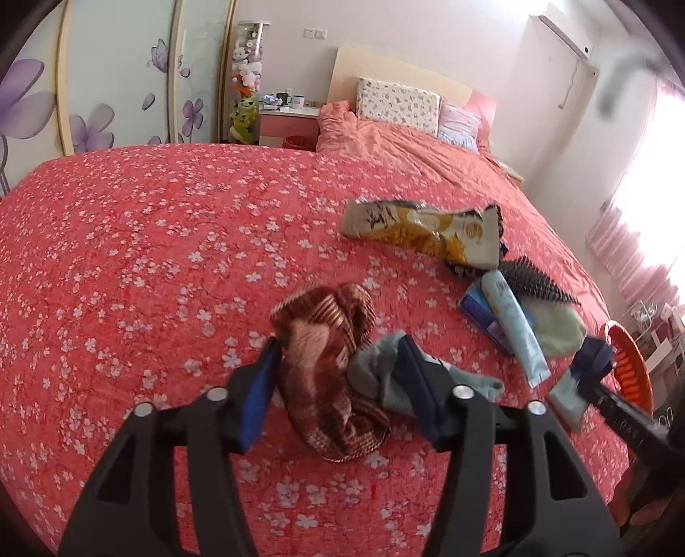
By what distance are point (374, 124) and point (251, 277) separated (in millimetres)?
1713

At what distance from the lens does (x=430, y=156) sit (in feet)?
4.52

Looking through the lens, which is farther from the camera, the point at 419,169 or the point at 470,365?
the point at 419,169

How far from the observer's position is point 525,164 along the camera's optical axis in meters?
2.22

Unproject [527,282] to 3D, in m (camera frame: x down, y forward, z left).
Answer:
(0.002, 0.225, -0.193)

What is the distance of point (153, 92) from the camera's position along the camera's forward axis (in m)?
0.77

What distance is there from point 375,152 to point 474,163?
2.937ft

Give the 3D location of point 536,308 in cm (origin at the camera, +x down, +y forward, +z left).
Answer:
(2.8, 21.5, -19.9)

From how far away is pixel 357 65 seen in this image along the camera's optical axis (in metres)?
1.50

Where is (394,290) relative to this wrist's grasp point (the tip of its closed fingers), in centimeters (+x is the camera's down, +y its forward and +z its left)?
(-2.6, 9.0, -4.5)

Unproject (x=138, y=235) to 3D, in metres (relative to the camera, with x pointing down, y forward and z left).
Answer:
(-0.044, 0.198, 0.198)

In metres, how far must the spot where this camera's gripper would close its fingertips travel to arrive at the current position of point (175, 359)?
0.11

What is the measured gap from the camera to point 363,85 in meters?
1.52

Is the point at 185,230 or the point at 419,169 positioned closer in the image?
the point at 185,230

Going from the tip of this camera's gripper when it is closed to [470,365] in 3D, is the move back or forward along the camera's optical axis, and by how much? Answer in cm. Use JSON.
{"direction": "forward", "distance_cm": 5.3}

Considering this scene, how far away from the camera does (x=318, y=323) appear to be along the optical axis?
0.12 m

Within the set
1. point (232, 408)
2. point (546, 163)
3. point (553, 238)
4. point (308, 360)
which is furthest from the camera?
point (546, 163)

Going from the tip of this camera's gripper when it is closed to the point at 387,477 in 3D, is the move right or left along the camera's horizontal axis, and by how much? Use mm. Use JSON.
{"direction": "right", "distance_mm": 27}

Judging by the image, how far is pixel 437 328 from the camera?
0.20 metres

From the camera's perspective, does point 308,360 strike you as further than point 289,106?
No

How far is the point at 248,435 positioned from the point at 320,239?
19.6 cm

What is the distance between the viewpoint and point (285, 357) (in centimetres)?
11.2

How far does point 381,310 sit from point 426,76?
7.342ft

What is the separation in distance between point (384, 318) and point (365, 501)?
0.13 meters

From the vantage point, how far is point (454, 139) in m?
1.74

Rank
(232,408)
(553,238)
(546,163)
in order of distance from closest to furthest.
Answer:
(232,408), (553,238), (546,163)

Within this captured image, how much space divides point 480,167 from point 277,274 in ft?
6.07
